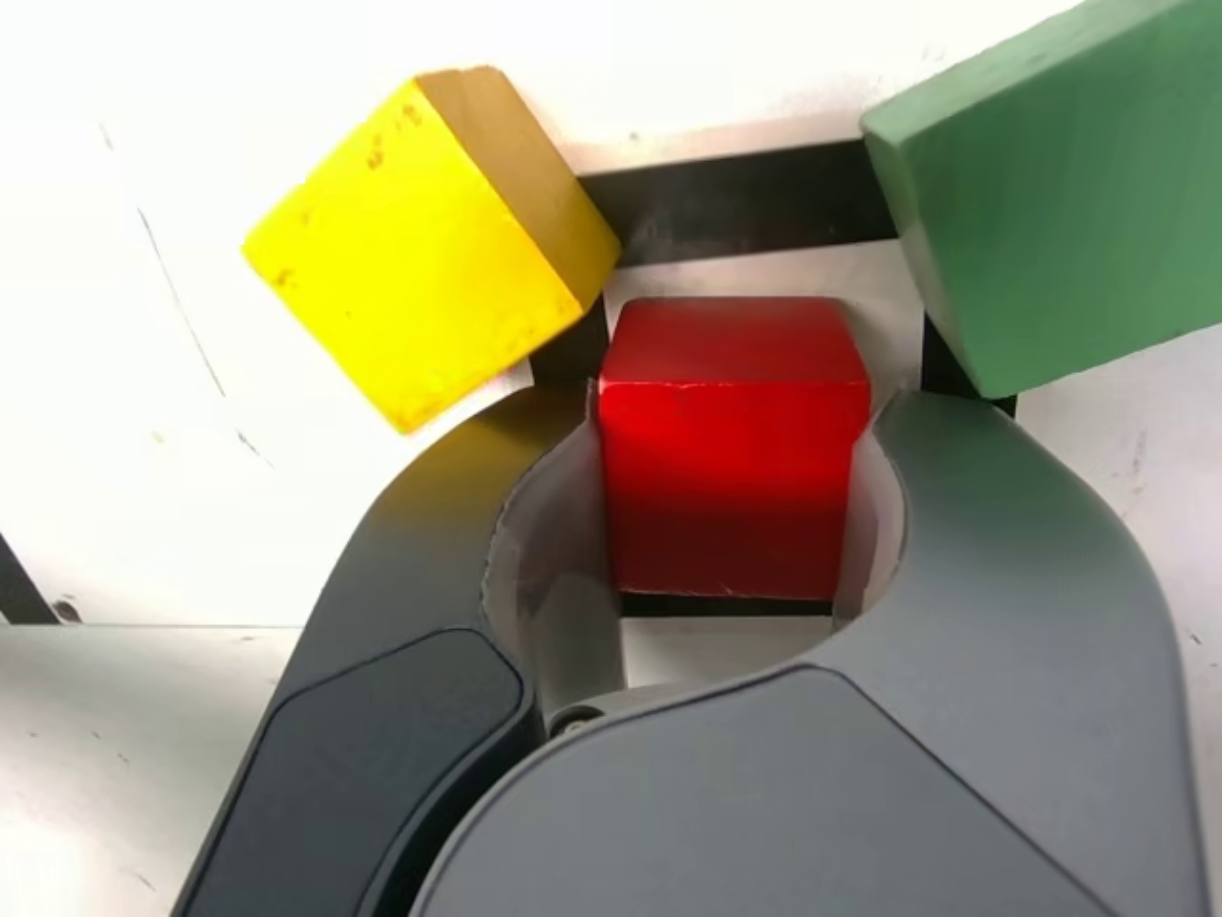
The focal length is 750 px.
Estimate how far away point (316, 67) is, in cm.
13.8
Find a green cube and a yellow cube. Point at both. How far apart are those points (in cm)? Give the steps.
Green cube: at (1051, 170), depth: about 9.1 cm
Yellow cube: at (443, 247), depth: about 10.9 cm
Offset in the image plane: about 7.9 cm
Depth offset = 10.9 - 9.1 = 1.8 cm
Total distance = sqrt(offset in the image plane^2 + depth offset^2) = sqrt(7.9^2 + 1.8^2) = 8.1 cm
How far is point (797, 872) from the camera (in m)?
0.050
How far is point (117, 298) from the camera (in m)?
0.170
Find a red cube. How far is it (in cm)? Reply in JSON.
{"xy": [732, 400], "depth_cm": 10.7}
